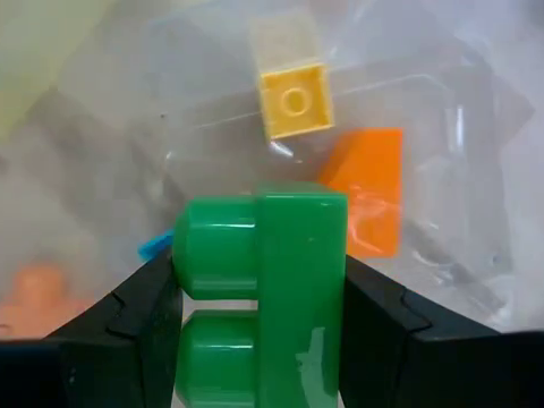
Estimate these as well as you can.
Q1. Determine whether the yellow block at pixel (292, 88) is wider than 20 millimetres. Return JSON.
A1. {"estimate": true}

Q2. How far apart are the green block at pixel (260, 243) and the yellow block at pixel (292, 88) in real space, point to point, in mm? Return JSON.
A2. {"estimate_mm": 122}

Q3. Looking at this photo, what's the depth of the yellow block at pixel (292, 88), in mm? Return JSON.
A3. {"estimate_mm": 181}

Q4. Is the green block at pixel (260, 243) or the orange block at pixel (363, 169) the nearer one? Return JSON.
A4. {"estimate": "green block"}

